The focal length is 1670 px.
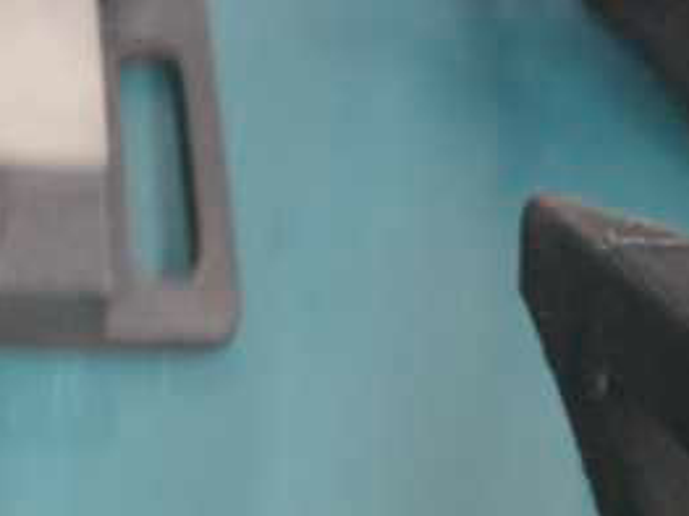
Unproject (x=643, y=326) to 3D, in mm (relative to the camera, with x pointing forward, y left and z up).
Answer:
(135, -24, -5)

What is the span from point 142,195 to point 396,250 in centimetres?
6.2

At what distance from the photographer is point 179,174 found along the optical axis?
394 mm

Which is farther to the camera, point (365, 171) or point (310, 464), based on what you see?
point (365, 171)

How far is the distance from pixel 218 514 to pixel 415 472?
0.151ft

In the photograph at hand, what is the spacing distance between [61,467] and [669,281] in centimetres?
23.3

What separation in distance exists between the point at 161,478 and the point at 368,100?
121mm

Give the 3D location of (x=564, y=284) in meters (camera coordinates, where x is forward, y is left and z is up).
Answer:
(0.154, -0.020, -0.002)

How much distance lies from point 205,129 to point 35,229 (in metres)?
0.07

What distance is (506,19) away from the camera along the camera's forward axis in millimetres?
453

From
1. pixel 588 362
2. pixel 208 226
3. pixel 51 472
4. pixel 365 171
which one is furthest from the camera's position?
pixel 365 171

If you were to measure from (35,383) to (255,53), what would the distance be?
0.11 meters

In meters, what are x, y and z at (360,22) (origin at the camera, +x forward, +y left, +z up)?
(0.437, -0.004, 0.062)

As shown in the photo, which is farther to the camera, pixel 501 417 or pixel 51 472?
pixel 501 417

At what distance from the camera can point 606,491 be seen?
146mm

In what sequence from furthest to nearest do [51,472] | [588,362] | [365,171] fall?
[365,171] > [51,472] > [588,362]

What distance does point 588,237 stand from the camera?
0.15 meters

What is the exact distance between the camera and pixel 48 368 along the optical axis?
0.36 meters

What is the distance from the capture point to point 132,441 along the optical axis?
35.4cm

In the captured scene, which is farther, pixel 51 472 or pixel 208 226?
pixel 208 226

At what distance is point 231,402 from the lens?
1.200 ft

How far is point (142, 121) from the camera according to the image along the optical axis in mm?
400

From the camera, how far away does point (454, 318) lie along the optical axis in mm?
395
